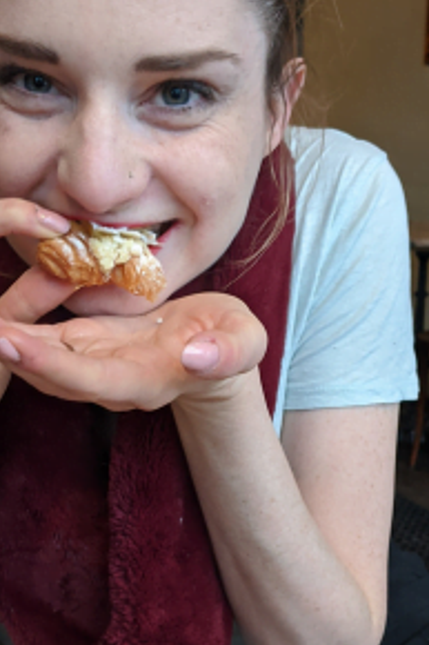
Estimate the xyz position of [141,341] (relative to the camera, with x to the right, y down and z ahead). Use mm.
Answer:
(-57, 15, 750)

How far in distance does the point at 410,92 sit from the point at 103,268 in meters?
4.29

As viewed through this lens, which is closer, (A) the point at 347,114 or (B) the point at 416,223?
(B) the point at 416,223

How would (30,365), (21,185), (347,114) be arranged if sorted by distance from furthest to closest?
(347,114) > (21,185) > (30,365)

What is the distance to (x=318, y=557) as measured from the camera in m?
0.85

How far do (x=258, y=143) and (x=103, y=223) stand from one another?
177 mm

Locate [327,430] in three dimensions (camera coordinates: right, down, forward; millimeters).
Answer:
(118, 112, 992)

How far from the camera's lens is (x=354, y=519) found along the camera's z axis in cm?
96

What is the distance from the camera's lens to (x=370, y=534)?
0.97 metres

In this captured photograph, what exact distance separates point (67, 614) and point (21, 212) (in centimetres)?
41

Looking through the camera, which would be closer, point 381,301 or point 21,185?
point 21,185

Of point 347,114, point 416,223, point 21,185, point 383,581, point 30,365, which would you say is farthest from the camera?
point 347,114

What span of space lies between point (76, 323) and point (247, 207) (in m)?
0.24

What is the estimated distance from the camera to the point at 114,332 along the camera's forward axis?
794mm

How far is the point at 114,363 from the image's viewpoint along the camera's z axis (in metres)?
0.69

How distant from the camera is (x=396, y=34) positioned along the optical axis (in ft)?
16.0

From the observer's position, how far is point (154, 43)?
0.74 m

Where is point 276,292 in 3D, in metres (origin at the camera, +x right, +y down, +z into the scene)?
(0.06, -0.03, 0.99)

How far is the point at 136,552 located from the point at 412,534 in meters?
2.51

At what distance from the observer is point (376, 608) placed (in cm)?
95

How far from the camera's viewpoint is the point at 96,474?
950 mm

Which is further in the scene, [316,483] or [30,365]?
[316,483]

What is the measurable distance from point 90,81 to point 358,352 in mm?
428
